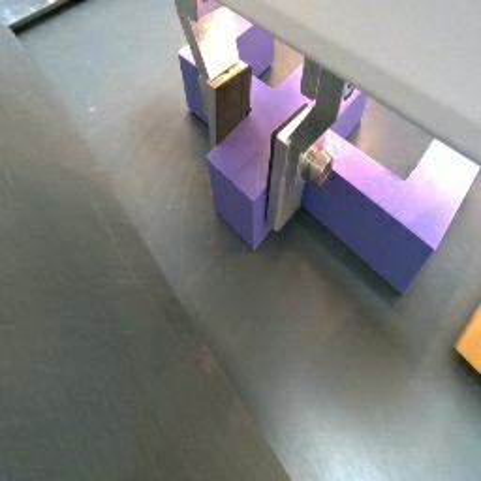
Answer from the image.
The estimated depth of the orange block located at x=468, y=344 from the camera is 0.112 m.
